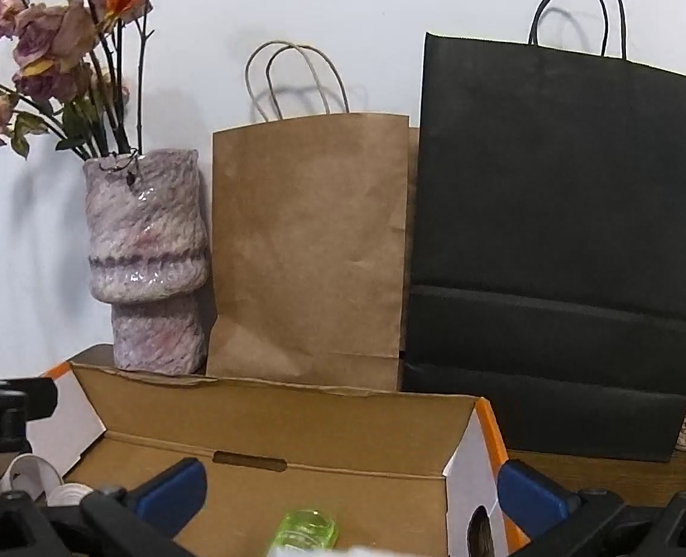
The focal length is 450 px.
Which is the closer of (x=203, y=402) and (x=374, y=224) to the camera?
(x=203, y=402)

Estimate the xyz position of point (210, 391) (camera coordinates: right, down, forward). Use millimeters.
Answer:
(-97, 80, 306)

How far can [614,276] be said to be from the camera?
0.956 feet

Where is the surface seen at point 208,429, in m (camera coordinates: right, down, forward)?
(-0.103, 0.112, 0.314)

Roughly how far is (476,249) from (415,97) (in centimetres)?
18.7

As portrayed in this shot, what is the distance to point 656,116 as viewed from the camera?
26.0cm

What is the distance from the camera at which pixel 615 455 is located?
12.02 inches

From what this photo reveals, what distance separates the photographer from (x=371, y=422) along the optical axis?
28.9 cm

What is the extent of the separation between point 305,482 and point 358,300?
0.165 meters

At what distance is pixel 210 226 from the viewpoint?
47.7cm

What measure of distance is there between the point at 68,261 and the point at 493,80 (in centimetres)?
60.7

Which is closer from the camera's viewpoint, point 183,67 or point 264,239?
point 264,239

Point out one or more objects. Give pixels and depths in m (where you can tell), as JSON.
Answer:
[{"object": "green bottle", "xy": [302, 536]}, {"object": "black paper bag", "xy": [563, 248], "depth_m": 0.302}]

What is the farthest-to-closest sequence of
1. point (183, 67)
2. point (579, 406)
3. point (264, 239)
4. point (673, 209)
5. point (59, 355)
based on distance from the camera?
point (59, 355) → point (183, 67) → point (264, 239) → point (579, 406) → point (673, 209)

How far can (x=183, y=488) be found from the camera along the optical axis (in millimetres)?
105

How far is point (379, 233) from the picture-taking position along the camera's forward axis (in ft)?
1.268

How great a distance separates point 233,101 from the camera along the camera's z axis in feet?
1.527

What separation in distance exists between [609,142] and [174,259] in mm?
395
